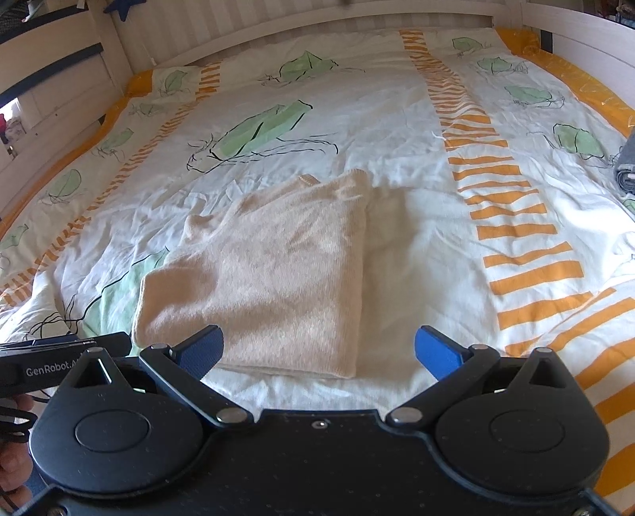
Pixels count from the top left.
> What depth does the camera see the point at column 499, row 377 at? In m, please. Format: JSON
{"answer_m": 0.073}
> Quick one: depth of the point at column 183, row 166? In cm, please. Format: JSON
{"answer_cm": 56.3}
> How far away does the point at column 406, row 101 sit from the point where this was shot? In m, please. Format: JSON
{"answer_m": 0.525}
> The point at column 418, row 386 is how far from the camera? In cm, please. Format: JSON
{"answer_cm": 17.7}
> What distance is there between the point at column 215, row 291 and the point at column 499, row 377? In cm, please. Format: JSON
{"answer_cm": 21.0}
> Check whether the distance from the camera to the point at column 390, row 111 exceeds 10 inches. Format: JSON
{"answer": true}
